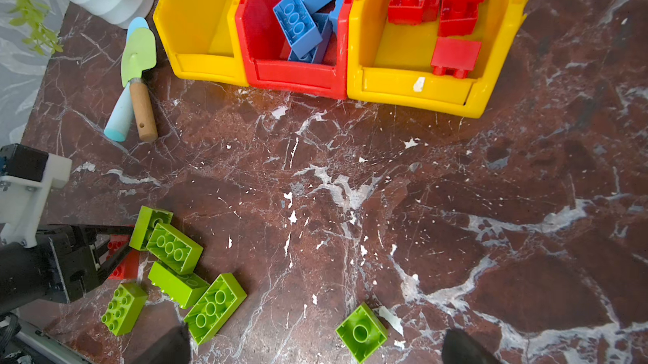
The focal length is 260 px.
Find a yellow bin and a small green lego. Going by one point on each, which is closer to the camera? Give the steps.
Yellow bin: pixel (389, 51), depth ≈ 28.0 cm
Small green lego: pixel (119, 318), depth ≈ 31.2 cm
Compare the depths: 28.0 < 31.2
Closer: yellow bin
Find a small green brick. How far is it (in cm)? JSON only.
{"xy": [218, 302], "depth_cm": 27.1}
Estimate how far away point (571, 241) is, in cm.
20.5
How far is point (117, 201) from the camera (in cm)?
37.9
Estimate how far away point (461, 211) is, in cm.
23.3
